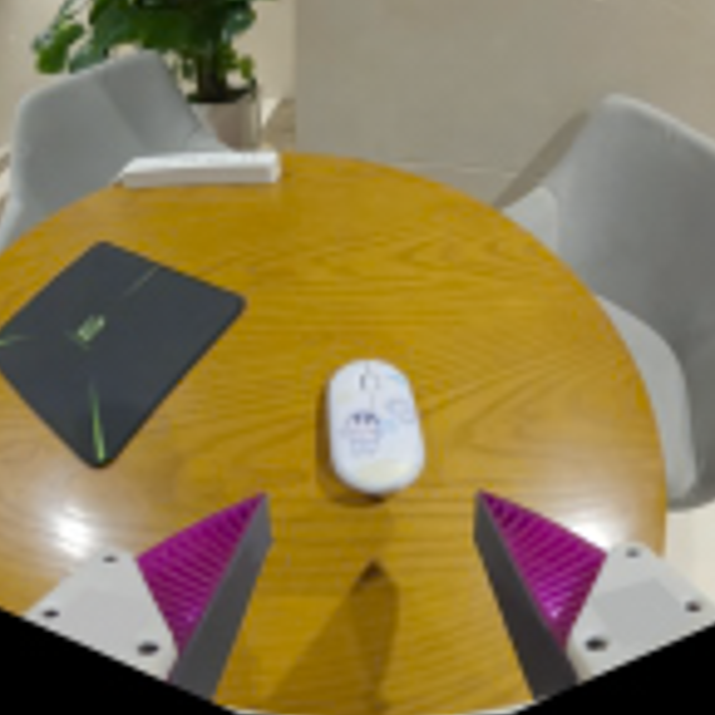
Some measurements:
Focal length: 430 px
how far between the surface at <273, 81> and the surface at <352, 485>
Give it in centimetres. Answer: 398.4 centimeters
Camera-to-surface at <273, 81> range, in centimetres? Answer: 323.5 centimeters
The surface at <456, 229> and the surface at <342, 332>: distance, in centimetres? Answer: 20.9 centimeters
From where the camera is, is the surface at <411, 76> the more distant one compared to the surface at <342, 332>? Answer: Yes
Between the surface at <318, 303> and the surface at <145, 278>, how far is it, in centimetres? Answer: 18.4 centimeters
